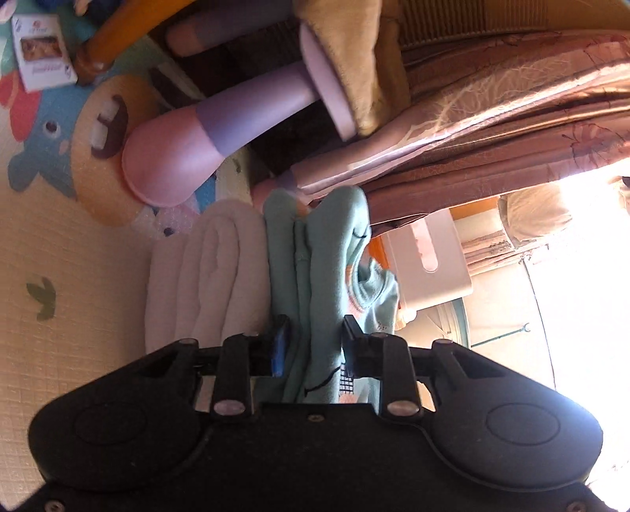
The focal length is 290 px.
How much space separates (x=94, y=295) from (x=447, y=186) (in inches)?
19.35

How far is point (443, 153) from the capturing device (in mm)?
462

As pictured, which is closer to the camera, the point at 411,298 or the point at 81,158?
the point at 81,158

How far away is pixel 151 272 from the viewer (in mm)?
210

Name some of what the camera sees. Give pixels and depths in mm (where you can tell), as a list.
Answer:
- folded white cloth (205,276)
- teal printed garment (335,252): 137 mm
- small box (41,51)

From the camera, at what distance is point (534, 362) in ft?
4.379

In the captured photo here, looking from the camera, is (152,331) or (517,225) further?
(517,225)

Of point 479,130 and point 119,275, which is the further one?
point 479,130

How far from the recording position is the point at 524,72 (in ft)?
0.834

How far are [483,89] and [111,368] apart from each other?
0.453 m

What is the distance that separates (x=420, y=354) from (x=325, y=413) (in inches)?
1.86

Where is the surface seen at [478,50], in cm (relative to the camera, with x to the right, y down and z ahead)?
(34.3, -43.1, 43.9)

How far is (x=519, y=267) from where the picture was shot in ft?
5.140

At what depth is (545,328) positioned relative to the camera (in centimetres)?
138.0

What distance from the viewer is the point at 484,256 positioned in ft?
4.975

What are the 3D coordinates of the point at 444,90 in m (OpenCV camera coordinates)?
(0.149, -0.192, 0.282)

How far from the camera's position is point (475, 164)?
0.443 metres

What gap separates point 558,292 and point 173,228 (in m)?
2.102
